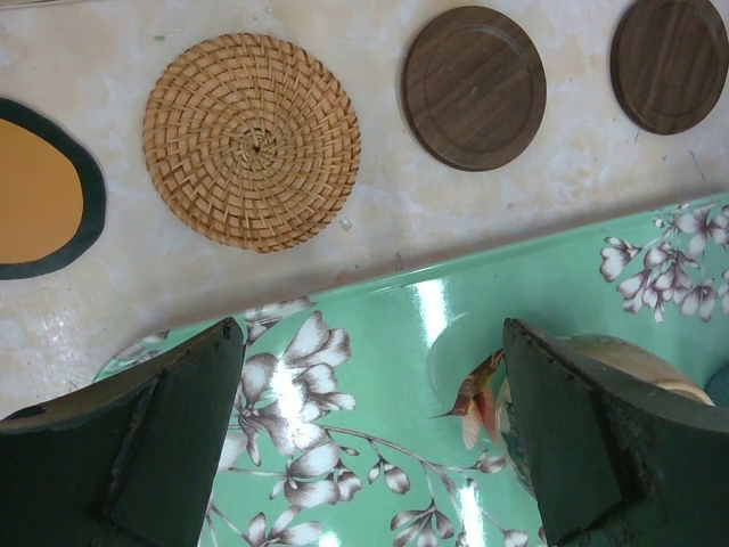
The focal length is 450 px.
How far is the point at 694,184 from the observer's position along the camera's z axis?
1.007 ft

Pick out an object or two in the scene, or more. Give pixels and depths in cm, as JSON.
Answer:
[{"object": "tray", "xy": [342, 286], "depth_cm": 23.6}]

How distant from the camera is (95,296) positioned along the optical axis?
21.9 centimetres

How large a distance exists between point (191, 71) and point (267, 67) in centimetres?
3.6

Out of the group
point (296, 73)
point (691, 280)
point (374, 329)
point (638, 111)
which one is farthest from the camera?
point (691, 280)

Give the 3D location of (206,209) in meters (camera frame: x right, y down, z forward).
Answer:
(-0.082, -0.033, 0.223)

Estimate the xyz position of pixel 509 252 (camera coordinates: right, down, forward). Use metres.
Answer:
(0.083, -0.013, 0.265)

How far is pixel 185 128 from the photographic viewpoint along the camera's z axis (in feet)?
0.707

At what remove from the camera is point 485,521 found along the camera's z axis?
0.292 m

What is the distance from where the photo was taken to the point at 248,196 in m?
0.227

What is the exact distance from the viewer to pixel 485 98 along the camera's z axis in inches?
9.96

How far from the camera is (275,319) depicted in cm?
23.9

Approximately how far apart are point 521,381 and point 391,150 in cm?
15.8

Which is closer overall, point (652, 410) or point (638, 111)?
point (652, 410)

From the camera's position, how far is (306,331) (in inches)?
9.66

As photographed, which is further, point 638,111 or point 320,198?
point 638,111

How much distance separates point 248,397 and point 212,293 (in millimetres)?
60

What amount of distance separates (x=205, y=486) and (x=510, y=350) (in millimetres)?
96
